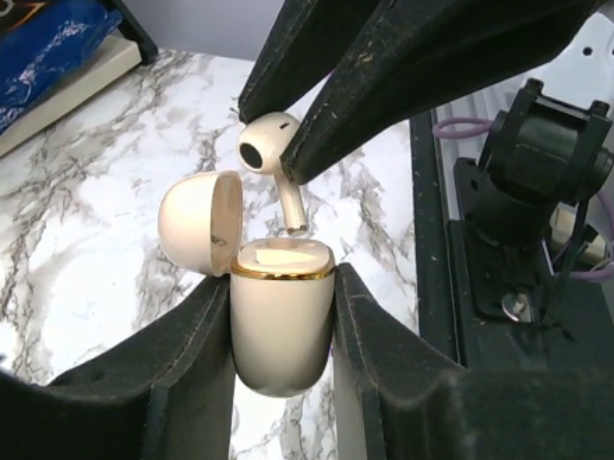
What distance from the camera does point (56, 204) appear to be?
1.544 ft

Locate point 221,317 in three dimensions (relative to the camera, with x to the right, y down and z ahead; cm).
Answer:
(-1.7, 1.7, 11.0)

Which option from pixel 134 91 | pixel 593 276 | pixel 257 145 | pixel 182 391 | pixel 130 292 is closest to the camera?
pixel 182 391

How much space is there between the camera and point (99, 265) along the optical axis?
16.95 inches

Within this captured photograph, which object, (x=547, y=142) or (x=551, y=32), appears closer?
(x=551, y=32)

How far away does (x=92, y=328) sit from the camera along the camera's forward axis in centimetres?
39.2

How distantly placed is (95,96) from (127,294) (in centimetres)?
27.5

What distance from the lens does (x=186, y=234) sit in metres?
0.109

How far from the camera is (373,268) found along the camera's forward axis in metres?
0.460

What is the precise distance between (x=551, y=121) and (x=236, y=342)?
34.3 cm

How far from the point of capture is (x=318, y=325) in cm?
11.3

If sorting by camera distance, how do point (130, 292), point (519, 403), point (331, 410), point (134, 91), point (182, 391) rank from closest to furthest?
1. point (519, 403)
2. point (182, 391)
3. point (331, 410)
4. point (130, 292)
5. point (134, 91)

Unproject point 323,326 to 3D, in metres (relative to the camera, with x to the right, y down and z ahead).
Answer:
(0.003, 0.020, 0.114)

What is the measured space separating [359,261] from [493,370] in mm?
134

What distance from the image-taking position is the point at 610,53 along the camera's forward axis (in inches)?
14.19

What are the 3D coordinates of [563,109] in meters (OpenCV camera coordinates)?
(0.180, -0.085, 0.378)

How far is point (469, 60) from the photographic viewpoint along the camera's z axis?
0.133 m

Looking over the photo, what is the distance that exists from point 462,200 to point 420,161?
0.073 metres

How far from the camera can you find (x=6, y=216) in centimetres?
45.5

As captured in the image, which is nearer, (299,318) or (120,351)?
(120,351)

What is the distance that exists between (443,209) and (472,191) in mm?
35

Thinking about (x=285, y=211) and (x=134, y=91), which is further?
(x=134, y=91)

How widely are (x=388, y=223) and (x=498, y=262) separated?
10.1cm
